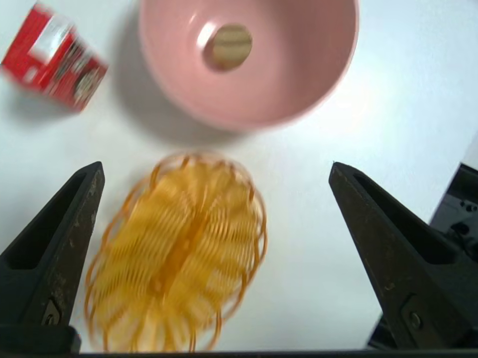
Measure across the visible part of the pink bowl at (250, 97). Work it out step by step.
Real size ≈ 13.8 cm
Opposite edges: (148, 65), (348, 65)
Apparent size = 348 − 148 = 200 px
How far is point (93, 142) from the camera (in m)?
0.296
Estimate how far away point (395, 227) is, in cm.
8.7
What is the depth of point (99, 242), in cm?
29.6
